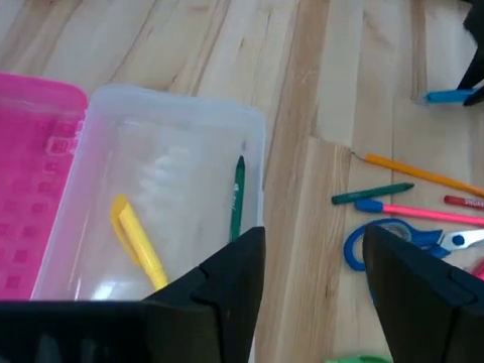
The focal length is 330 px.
Query: Robot, how far are your fingertips from the yellow marker near (135,242)?
Result: 17.6cm.
Query: Tell the distance of the fingers tips to the green pencil near (236,197).
Result: 16.8cm.
